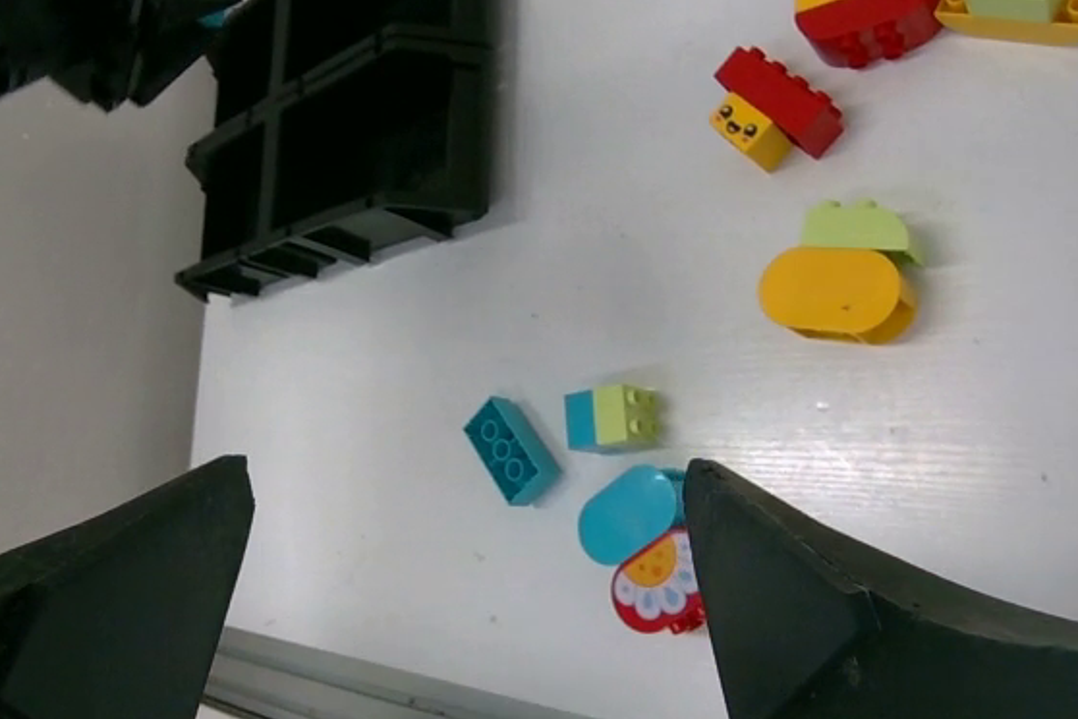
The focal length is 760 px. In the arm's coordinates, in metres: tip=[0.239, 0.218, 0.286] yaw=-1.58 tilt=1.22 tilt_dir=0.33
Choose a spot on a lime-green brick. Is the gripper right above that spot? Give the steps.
Lime-green brick: pixel (624, 410)
Spot straight below the gripper: (887, 519)
Error right in the picture ~ -0.115 m
Error up in the picture ~ 0.059 m
Picture right, in the arm's axes = (cos(yaw), sin(yaw)) = (cos(-1.58), sin(-1.58)) = (-0.009, -1.000)
Picture up, in the arm's axes = (-sin(yaw), cos(yaw)) = (1.000, -0.009)
Move = error right * picture right + error up * picture up = -0.115 * (-0.009, -1.000) + 0.059 * (1.000, -0.009) = (0.060, 0.114) m
Target = tip + move = (0.239, 0.218) + (0.060, 0.114) = (0.299, 0.332) m
Length of the move = sqrt(0.060**2 + 0.114**2) = 0.129 m
Lined up (within 0.02 m)? 0.129 >= 0.02, so no
